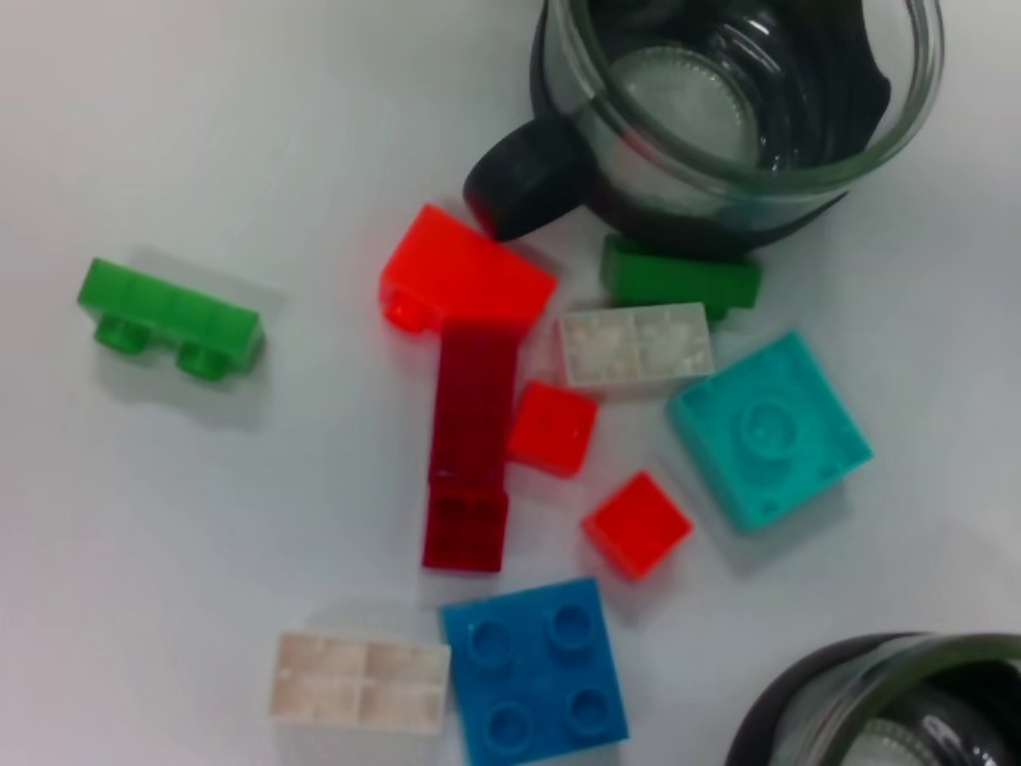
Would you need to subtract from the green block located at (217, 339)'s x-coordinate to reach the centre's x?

No

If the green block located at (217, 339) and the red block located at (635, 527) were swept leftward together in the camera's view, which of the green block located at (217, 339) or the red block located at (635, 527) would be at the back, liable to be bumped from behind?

The red block

